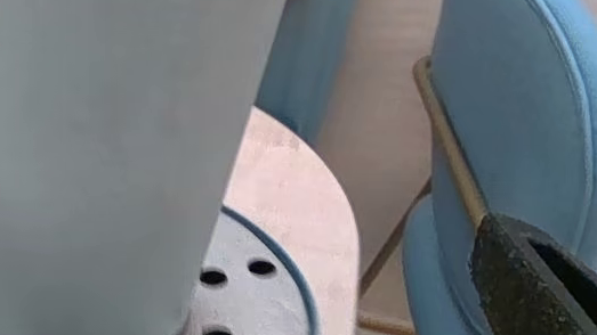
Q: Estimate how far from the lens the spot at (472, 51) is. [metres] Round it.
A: The depth is 0.82 metres.
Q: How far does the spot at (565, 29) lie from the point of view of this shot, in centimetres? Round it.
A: 63 centimetres or so.
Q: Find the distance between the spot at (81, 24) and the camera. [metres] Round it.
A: Close to 0.12 metres.
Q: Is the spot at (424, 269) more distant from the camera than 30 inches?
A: yes
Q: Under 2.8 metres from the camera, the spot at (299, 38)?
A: yes
